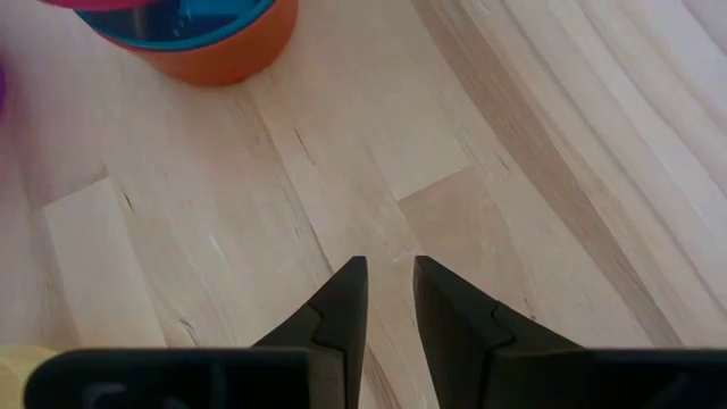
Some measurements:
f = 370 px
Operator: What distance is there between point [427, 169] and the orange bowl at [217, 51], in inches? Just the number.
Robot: 4.8
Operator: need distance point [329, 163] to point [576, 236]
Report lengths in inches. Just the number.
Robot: 5.4
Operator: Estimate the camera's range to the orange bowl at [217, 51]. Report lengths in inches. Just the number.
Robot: 7.1
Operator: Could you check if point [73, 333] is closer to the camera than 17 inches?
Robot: Yes.
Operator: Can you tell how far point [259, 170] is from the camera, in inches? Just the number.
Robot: 7.9
